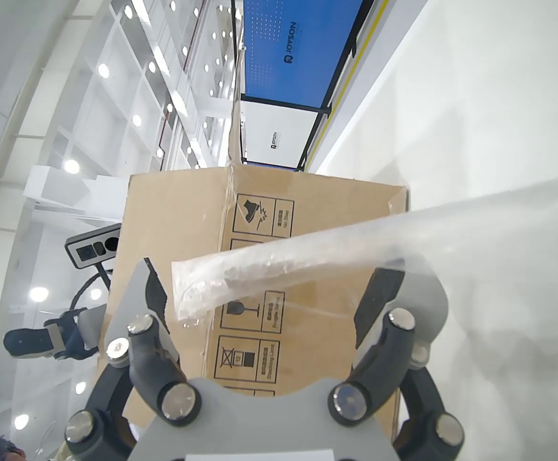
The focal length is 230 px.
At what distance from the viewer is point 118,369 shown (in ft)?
0.24

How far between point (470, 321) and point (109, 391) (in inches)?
7.41

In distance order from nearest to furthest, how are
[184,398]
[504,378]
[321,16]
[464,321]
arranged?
[184,398]
[504,378]
[464,321]
[321,16]

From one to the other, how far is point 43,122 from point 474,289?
429.9 cm

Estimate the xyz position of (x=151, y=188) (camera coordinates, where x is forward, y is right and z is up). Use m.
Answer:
(0.209, -0.117, 0.036)

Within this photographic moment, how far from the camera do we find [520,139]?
0.12m

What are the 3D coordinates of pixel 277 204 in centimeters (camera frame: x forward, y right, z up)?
(19.1, -0.3, 1.9)

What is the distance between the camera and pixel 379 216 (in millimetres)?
201

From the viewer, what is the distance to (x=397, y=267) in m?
0.09

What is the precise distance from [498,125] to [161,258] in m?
0.26

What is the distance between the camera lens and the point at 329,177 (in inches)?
7.87

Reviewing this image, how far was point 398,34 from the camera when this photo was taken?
143.5cm

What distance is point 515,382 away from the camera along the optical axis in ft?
0.35

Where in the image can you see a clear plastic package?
[310,251]

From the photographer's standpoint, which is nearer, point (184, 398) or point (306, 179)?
point (184, 398)

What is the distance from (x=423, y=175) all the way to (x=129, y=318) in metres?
0.23

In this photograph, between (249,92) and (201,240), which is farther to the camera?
(249,92)

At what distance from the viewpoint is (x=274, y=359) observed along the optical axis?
0.584 feet
